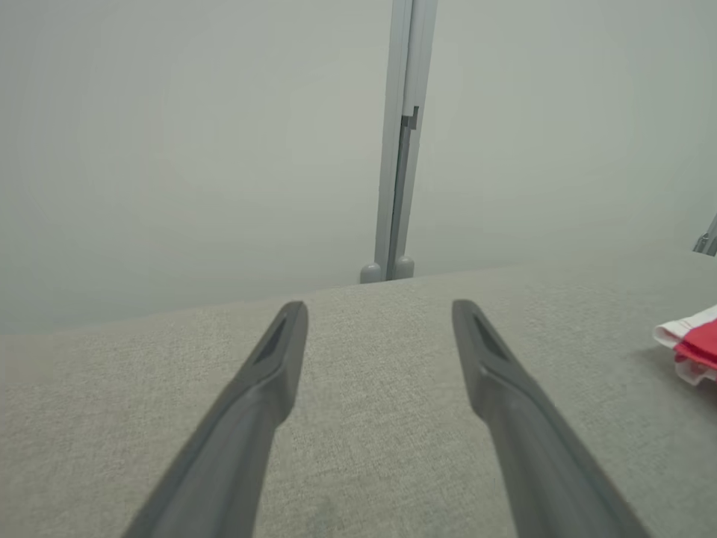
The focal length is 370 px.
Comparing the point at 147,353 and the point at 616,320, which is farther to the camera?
the point at 616,320

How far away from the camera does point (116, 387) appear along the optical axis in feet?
0.731

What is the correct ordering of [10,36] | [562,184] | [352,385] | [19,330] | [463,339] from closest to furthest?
[463,339] < [352,385] < [10,36] < [19,330] < [562,184]

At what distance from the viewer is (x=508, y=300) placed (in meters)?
0.327

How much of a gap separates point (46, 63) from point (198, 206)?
0.214m

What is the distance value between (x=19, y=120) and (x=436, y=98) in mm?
534

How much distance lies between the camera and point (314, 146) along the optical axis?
548mm

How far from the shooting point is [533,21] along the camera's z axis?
565 millimetres

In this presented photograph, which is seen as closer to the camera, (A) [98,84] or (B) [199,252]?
(A) [98,84]

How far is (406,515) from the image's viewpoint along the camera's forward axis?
15.2 centimetres

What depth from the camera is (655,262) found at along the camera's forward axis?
445 millimetres

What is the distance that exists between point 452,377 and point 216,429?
0.190 m

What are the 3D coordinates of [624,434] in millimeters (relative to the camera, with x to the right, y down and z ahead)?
(149, 93, 188)

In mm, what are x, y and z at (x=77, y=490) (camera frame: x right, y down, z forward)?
(-125, 99, 162)

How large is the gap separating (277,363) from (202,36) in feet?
1.645

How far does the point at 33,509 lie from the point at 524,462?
0.204 metres

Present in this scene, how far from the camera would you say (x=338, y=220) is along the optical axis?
2.003ft

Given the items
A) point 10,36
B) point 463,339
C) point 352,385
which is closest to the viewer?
point 463,339

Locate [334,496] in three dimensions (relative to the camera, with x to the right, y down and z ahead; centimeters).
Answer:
(-1.1, 10.2, 15.9)

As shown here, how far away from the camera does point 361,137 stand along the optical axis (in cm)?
56.3

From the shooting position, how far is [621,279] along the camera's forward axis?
14.93 inches

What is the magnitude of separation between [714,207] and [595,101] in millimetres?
625
